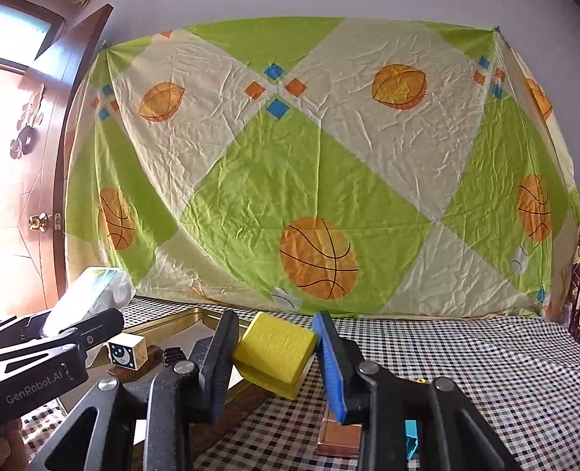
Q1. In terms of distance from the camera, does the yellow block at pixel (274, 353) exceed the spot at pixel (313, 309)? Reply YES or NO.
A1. NO

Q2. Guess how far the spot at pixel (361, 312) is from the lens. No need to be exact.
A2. 50 cm

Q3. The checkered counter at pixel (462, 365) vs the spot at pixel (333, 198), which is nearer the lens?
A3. the checkered counter at pixel (462, 365)

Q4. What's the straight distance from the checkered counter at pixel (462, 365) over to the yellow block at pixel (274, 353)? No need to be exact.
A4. 36 cm

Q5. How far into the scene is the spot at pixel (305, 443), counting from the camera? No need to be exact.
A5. 18 cm

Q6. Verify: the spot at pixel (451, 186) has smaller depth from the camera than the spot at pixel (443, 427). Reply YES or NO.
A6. NO

